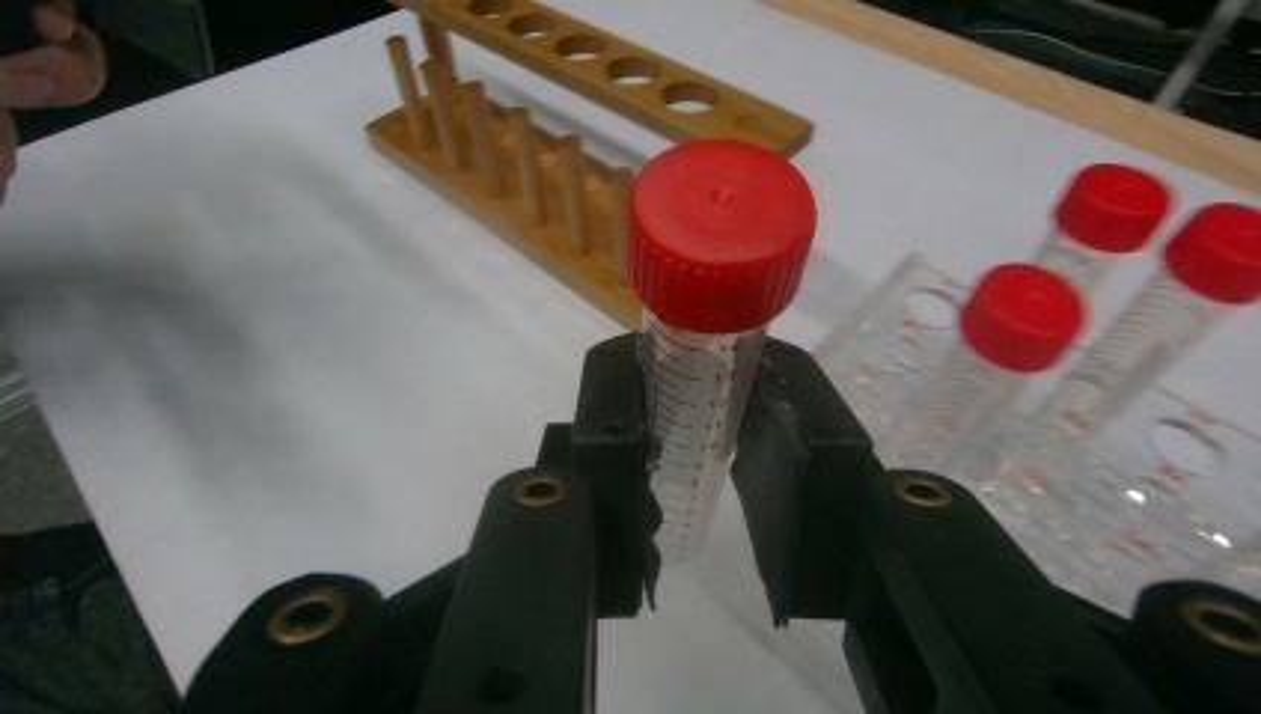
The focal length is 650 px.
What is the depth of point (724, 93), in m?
0.248
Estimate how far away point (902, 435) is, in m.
0.173
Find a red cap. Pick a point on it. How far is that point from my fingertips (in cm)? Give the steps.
Where the fingertips would meet: pixel (680, 394), depth ~ 11.2 cm
Red cap: pixel (721, 218), depth ~ 6.1 cm
Ahead = object depth - fingertip depth = 6.1 - 11.2 = -5.1 cm
Right of the fingertips ~ 0.0 cm
Down from the fingertips ~ -2.0 cm
Total distance = sqrt(ahead**2 + right**2 + down**2) = sqrt((-5.1)**2 + 0.0**2 + (-2.0)**2) = 5.5 cm
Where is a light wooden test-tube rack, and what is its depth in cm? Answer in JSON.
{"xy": [536, 188], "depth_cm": 29.3}
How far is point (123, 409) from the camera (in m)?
0.265
